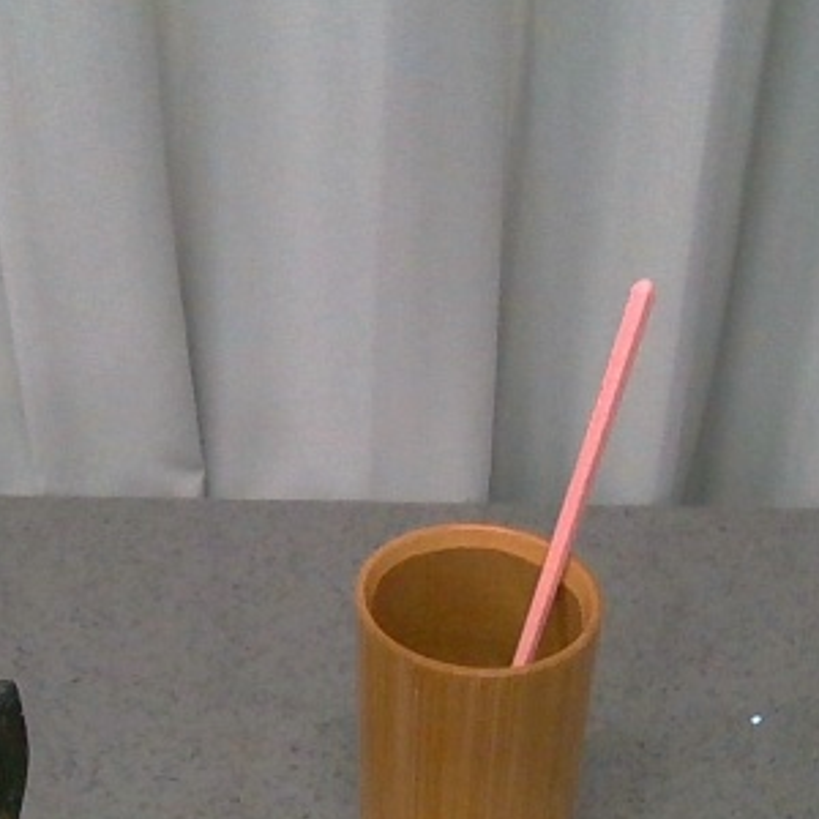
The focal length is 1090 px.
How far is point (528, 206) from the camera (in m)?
0.60
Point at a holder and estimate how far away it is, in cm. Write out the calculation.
Location: (476, 741)
Endpoints: (361, 730), (585, 730)
Size in pixels = 585 - 361 = 224 px
True size ≈ 7.6 cm
Depth = focal length × true size / size in pixels = 1090 × 7.6 / 224 = 37.0 cm
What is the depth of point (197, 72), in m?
0.55
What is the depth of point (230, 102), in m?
0.56
